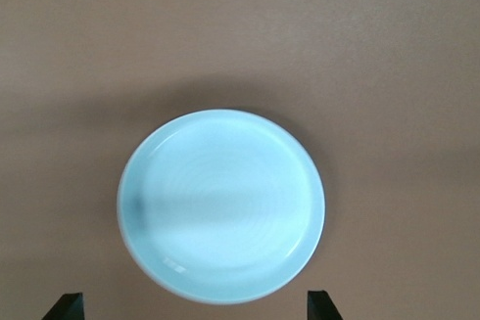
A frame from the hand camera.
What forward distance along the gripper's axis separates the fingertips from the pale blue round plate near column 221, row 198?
Roughly 190mm.

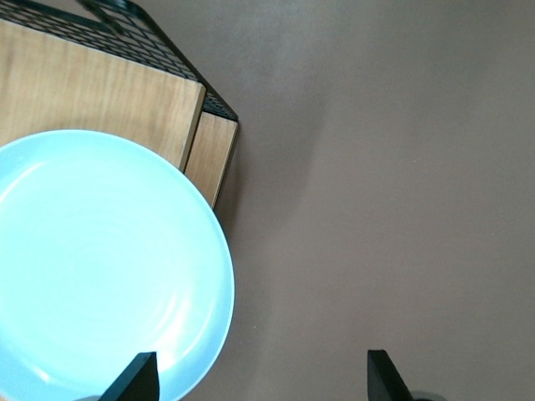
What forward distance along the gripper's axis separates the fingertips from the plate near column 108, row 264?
Roughly 72mm.

